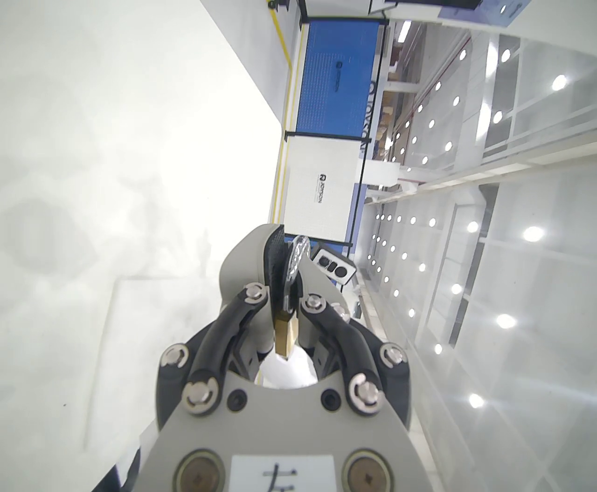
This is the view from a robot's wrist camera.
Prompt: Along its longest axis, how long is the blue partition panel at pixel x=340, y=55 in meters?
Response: 1.521

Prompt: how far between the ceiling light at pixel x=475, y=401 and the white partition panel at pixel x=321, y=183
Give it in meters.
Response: 4.147

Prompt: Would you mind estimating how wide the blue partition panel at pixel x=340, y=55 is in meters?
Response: 0.912

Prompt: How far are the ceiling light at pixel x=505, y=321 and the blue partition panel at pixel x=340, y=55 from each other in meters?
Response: 4.421

